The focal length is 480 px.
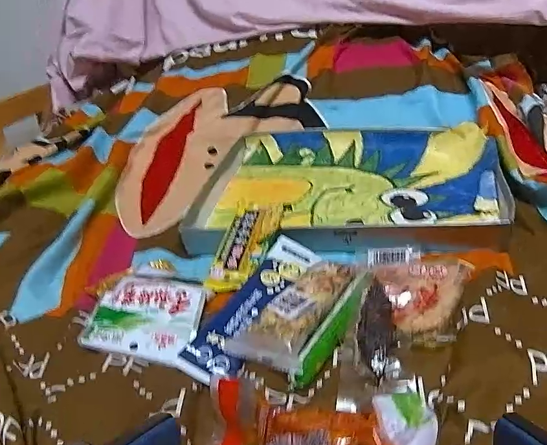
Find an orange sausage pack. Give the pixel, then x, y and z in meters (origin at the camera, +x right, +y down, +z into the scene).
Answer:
(316, 434), at (0.022, 0.115, 0.245)

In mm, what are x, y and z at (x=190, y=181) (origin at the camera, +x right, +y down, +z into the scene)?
(-113, -58, 654)

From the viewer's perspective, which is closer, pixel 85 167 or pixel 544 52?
pixel 85 167

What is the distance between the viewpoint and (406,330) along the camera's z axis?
33.0 centimetres

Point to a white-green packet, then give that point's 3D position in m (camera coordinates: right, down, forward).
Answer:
[144,315], at (-0.109, 0.074, 0.392)

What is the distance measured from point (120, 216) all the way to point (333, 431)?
0.436 metres

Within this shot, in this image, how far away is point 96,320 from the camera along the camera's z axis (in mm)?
389

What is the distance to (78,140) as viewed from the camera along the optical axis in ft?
2.702

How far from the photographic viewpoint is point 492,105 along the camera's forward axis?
0.643 metres

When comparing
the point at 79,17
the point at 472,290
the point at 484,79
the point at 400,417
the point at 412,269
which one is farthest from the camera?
the point at 79,17

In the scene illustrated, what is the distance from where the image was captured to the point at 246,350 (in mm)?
334

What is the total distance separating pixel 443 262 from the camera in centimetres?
39.6

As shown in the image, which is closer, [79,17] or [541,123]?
[541,123]

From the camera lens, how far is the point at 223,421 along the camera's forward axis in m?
0.280

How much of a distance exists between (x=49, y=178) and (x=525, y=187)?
598mm

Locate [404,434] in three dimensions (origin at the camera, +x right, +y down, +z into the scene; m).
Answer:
(0.076, 0.124, 0.258)

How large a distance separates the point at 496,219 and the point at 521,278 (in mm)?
118

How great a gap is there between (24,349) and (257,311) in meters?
0.209

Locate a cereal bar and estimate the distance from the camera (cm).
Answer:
(296, 318), 34.2 cm

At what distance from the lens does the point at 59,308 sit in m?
0.440

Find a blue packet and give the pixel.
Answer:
(241,318)

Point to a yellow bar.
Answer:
[241,243]

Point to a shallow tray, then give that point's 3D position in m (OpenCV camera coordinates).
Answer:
(332, 238), at (0.058, 0.016, 0.481)
